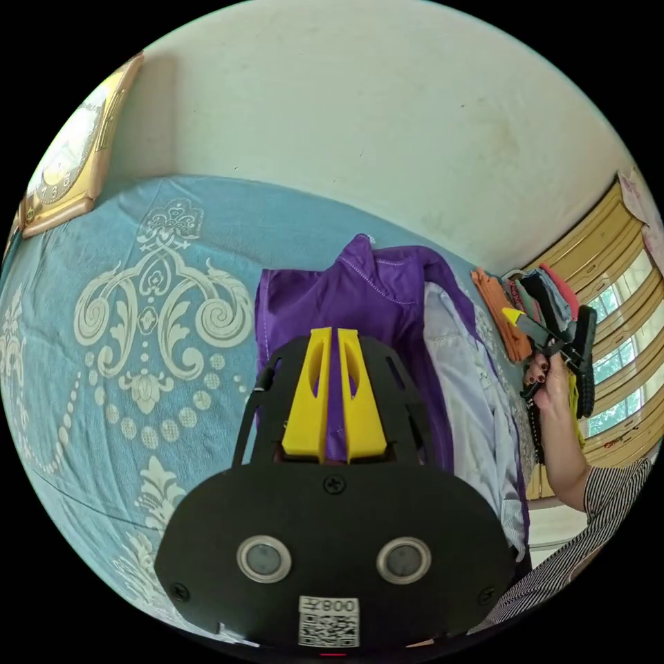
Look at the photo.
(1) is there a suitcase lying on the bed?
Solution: No, there's no suitcase on the bed.
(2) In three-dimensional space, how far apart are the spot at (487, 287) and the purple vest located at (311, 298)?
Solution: Around 97.0 cm.
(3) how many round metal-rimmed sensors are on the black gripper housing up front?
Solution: two
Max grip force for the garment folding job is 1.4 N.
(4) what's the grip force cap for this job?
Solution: 1.4 N
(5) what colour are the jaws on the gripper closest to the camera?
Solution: yellow
